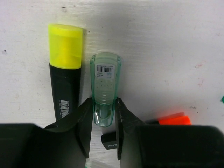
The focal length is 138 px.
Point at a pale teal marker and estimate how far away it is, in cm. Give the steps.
Position in the image: (105, 84)
Opposite edges: (91, 89), (117, 89)
Apparent size = 117 − 91 = 26 px
Real size ≈ 2.6 cm
Distance from the camera = focal length × real size / apparent size = 138 × 2.6 / 26 = 13.8 cm
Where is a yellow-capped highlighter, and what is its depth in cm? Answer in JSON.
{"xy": [64, 80], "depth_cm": 11.9}
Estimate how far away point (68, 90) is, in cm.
12.5
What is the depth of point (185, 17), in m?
0.108
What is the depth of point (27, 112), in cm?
15.9
